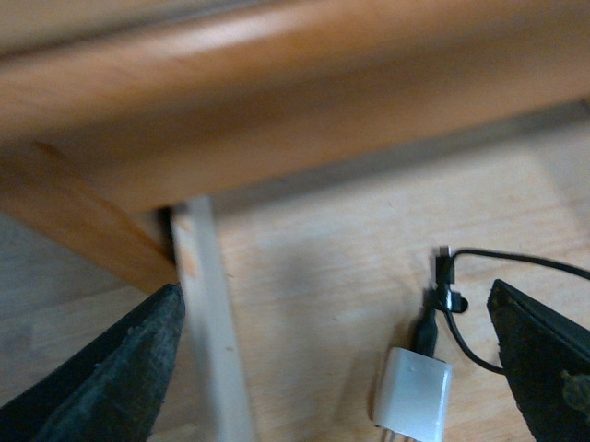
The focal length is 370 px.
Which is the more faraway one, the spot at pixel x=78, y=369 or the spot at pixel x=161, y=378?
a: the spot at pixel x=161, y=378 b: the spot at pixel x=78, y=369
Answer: a
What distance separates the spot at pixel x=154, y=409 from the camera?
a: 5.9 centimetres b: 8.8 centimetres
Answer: b
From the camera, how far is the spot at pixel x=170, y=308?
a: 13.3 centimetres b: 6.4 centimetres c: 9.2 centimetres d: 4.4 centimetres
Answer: c
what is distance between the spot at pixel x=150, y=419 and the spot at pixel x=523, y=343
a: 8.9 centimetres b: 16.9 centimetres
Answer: a
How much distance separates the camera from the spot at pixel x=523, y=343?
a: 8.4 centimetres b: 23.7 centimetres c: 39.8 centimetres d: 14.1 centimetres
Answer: a
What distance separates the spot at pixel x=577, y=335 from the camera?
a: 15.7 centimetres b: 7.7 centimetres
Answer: b
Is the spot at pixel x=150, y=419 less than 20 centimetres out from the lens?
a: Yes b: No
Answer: a
